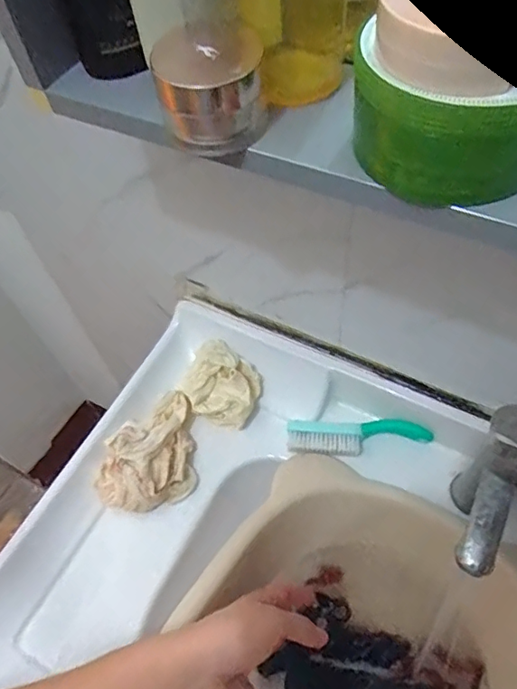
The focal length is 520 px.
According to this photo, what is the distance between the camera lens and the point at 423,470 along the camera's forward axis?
59.0 centimetres

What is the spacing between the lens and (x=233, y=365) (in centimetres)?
60.8

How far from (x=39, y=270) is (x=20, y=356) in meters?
0.273

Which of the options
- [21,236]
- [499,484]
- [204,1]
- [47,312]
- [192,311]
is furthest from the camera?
[47,312]

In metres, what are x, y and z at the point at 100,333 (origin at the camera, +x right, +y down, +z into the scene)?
(-0.386, -0.028, 1.282)

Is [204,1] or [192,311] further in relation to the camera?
[192,311]

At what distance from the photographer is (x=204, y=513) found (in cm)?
57.6

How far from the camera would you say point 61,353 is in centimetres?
128.2

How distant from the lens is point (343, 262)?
1.599 ft

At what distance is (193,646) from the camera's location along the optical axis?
362 mm

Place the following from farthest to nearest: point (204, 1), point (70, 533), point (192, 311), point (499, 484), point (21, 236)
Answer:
point (21, 236) > point (192, 311) > point (70, 533) > point (499, 484) > point (204, 1)

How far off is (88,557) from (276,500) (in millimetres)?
212

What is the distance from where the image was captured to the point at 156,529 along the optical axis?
1.917 feet

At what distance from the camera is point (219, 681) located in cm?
36.7

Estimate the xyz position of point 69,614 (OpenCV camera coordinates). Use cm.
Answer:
(-19.5, 27.8, 53.9)

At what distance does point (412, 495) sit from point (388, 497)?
0.029 m

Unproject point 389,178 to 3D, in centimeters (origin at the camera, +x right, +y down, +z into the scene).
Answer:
(6.7, -8.5, 26.9)

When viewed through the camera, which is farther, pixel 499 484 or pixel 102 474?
pixel 102 474

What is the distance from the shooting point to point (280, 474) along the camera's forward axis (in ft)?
1.853

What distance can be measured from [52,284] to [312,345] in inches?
28.75

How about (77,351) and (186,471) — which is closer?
(186,471)

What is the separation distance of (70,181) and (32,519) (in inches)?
22.41

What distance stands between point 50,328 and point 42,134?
0.581 m
